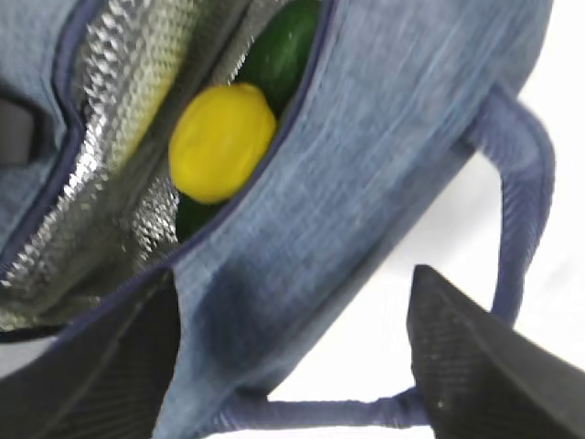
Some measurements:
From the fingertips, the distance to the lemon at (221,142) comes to 10.9 cm.
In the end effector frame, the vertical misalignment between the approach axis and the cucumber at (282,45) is 5.1 cm up.
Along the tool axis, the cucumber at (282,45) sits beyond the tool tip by 14.5 cm.
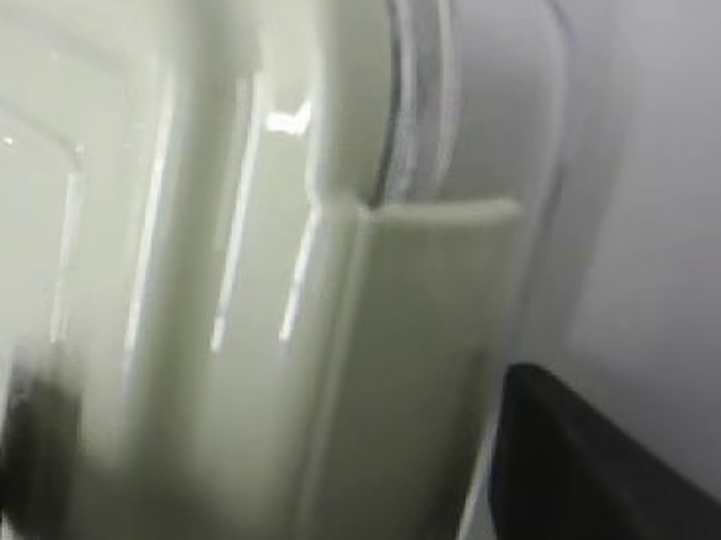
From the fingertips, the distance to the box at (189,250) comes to 3.9 cm.
